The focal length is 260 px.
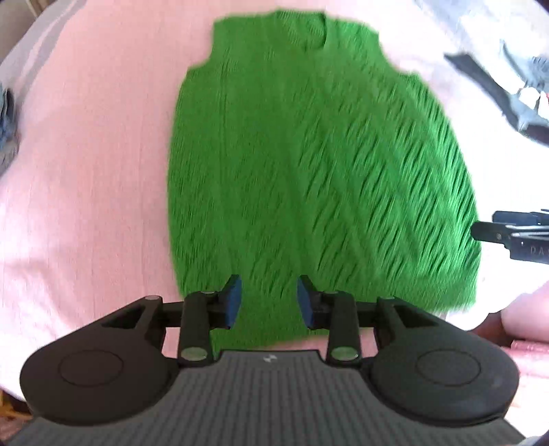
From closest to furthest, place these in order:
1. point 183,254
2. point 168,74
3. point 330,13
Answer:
point 183,254 → point 168,74 → point 330,13

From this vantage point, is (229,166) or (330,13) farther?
(330,13)

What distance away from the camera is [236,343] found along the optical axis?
0.236 meters

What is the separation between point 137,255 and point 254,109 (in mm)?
227

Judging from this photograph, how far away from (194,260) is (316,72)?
315 mm

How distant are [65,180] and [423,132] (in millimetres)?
532

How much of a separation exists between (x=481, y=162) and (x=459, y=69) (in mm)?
286

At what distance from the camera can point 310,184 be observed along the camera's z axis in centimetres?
28.1

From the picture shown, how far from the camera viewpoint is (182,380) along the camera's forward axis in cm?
5.0

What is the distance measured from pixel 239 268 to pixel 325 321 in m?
0.165

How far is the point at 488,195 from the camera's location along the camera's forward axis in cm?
30.6

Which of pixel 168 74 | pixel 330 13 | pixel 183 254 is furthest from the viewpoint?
pixel 330 13

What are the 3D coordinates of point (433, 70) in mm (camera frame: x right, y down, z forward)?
(342, -313, 384)

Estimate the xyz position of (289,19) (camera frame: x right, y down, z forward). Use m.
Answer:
(0.036, -0.385, 0.378)

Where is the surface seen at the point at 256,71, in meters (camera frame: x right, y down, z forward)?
(-0.021, -0.219, 0.331)

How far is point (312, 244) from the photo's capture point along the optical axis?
0.264 meters

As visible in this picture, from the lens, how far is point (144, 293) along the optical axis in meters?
0.250

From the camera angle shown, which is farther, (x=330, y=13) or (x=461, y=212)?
(x=330, y=13)

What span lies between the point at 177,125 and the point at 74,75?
333mm

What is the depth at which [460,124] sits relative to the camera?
0.335 metres

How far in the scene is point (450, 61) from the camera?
406 millimetres

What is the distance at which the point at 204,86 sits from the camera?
323 millimetres
